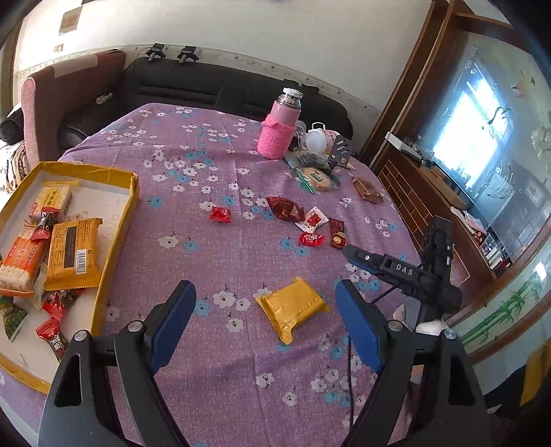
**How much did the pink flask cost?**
Can't tell from the photo

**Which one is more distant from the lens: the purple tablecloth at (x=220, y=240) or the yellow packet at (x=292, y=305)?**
The more distant is the purple tablecloth.

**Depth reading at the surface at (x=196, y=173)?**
I'd estimate 394 mm.

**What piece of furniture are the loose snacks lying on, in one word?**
Table

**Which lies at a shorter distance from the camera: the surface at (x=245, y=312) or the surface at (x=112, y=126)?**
The surface at (x=245, y=312).

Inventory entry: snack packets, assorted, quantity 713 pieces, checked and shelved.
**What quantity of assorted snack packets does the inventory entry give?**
The entry gives a quantity of 713 pieces.

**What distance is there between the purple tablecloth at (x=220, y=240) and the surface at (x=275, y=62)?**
Roughly 1671 mm.

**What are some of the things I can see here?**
Snack packets, a tray, a pink flask, a microphone

